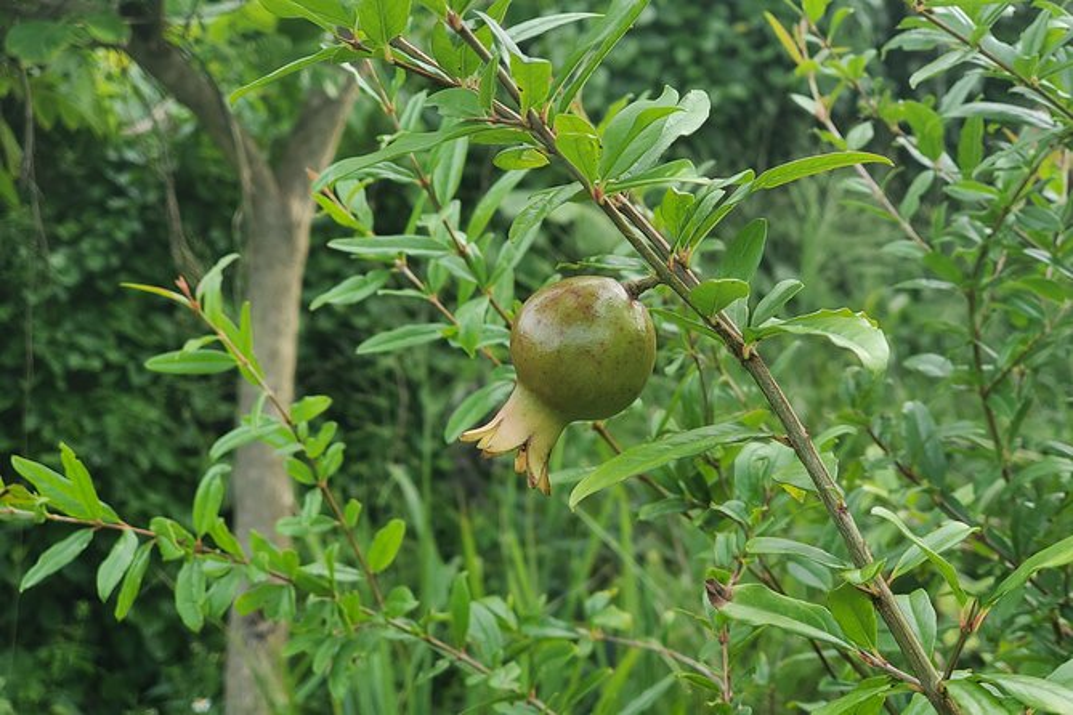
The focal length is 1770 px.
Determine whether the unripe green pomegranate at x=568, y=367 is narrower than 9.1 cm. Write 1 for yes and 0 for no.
1
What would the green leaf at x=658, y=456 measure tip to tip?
about 6.6 cm
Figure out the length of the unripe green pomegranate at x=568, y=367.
about 6.9 cm
